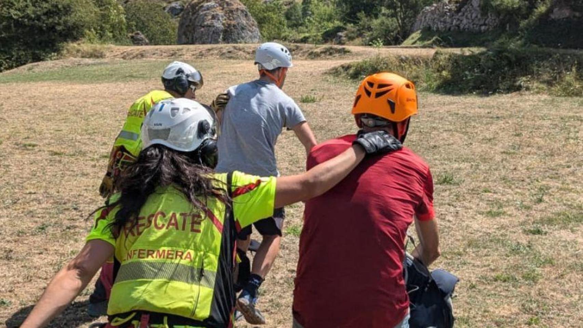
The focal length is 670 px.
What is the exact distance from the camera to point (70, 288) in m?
2.19

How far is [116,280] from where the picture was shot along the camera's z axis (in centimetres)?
226

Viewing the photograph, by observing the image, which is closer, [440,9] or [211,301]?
[211,301]

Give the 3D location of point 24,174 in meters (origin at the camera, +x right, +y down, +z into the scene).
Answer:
(-3.70, 0.14, 9.27)

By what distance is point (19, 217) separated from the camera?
7.32 metres

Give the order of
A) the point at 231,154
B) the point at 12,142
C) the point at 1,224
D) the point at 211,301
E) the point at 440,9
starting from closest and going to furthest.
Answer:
the point at 211,301
the point at 231,154
the point at 1,224
the point at 12,142
the point at 440,9

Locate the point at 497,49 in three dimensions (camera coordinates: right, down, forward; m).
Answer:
(5.13, -2.86, 16.61)

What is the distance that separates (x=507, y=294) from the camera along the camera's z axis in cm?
520

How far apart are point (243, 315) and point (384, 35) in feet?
109

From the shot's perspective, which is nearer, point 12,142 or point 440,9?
point 12,142

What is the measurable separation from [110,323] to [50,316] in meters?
0.21

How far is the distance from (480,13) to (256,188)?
1100 inches

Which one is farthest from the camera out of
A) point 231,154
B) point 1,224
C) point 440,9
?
point 440,9

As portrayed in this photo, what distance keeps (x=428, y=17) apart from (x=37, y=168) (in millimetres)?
24694

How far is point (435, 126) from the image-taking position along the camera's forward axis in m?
12.0

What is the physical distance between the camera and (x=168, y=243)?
2215 mm

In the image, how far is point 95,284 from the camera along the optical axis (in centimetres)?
490

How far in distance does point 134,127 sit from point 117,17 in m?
38.1

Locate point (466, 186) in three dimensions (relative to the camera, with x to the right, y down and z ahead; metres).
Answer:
(2.18, 0.27, 8.32)

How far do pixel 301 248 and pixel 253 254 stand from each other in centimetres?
327

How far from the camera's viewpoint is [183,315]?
2156 mm

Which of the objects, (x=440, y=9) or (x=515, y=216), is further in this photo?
(x=440, y=9)

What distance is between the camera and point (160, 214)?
226 cm
